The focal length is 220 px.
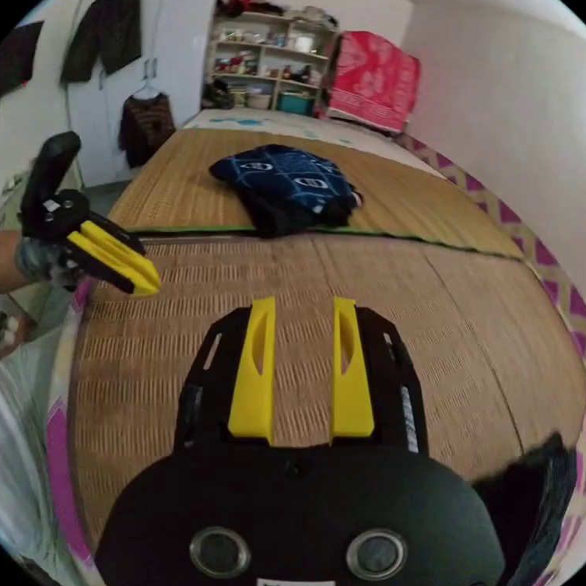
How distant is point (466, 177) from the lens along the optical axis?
1.313 meters

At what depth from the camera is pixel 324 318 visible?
1.096 feet

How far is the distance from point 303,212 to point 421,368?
0.386 meters

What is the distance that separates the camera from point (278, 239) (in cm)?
43.3

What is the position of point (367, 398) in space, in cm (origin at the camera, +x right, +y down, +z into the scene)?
(2.5, 3.5, 6.6)

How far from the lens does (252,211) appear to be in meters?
0.468

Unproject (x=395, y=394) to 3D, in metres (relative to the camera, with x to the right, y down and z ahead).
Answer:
(0.036, 0.035, 0.066)

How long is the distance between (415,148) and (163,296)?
253.4 cm

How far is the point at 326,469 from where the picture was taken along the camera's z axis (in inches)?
1.66

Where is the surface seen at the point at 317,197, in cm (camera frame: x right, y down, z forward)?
(5.6, -22.1, 48.0)

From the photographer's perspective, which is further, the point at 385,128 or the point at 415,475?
the point at 385,128

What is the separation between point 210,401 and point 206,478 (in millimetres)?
29

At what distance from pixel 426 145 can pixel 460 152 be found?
415 mm

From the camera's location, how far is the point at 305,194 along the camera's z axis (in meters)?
0.470

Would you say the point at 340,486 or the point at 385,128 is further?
the point at 385,128

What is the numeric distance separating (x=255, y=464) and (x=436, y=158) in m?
2.399

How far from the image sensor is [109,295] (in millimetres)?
277

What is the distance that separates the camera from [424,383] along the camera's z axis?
0.294m

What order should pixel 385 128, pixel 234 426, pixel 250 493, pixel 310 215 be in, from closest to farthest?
pixel 250 493
pixel 234 426
pixel 310 215
pixel 385 128

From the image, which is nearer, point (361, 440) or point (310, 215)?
point (361, 440)

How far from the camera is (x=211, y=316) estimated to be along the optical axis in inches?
11.65

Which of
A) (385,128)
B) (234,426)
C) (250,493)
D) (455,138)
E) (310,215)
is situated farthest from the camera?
(385,128)

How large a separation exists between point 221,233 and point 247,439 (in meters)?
0.418
